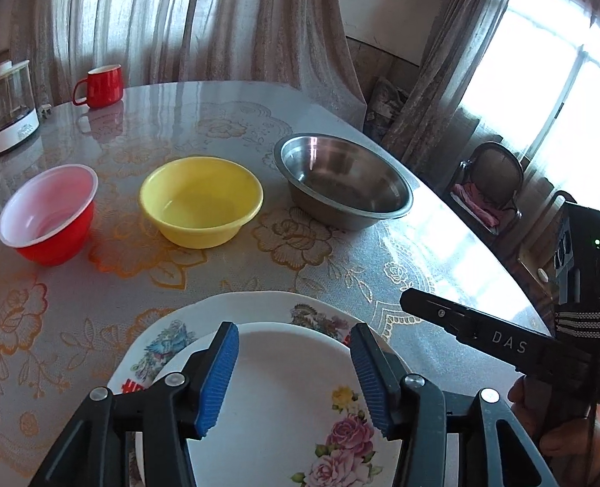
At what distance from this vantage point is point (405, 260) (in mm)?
297

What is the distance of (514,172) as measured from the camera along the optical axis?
1443 millimetres

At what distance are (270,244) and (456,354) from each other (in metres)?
0.222

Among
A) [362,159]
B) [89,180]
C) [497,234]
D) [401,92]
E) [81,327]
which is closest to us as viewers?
[81,327]

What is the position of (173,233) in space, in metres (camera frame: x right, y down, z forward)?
(-0.104, -0.009, 0.204)

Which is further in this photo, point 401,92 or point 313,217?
point 401,92

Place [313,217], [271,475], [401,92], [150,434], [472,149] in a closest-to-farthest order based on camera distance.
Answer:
1. [150,434]
2. [271,475]
3. [313,217]
4. [472,149]
5. [401,92]

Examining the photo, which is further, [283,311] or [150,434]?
[283,311]

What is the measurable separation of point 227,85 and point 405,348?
70.2 centimetres

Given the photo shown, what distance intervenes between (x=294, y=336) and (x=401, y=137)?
2.337 meters

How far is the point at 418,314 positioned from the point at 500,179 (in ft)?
6.643

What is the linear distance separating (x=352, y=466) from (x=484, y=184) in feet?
6.906

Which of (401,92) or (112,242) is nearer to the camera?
(112,242)

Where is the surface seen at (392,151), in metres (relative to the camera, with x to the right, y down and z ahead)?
(0.817, -0.821, 2.186)

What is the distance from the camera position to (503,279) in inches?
13.65

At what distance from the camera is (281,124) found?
0.479 metres

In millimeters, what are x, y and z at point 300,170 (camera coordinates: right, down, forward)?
(1, -88, 316)

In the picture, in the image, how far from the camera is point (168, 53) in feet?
3.797

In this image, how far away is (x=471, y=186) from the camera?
1.658m

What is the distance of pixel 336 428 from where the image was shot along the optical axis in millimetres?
138

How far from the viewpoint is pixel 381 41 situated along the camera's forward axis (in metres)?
1.871

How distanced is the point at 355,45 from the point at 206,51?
1328 millimetres

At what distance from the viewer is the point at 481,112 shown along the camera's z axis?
159.0 cm
